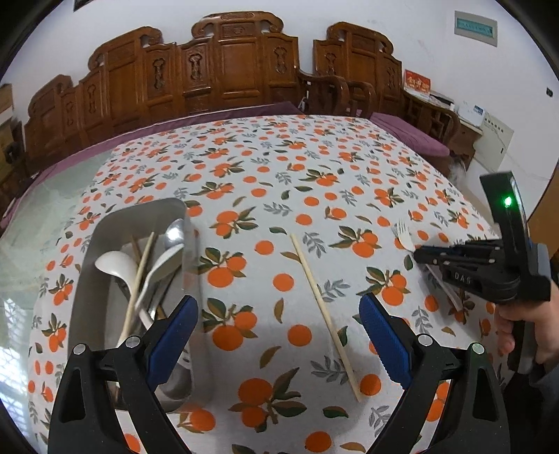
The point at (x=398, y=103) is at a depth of 1169 millimeters.
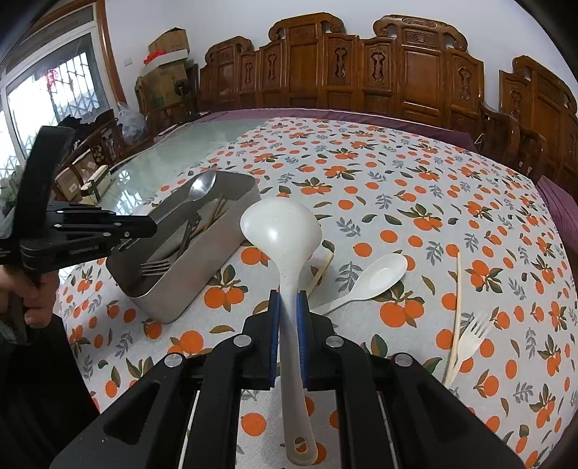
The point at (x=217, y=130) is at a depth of 687 millimeters.
